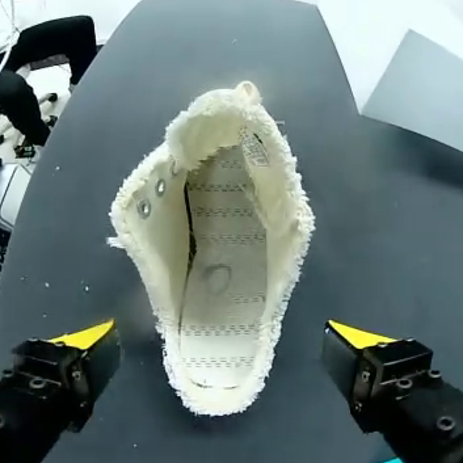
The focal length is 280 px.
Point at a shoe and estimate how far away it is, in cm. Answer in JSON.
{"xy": [215, 260], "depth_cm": 21.4}
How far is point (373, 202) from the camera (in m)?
0.253
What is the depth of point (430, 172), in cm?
27.7
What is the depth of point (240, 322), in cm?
19.7
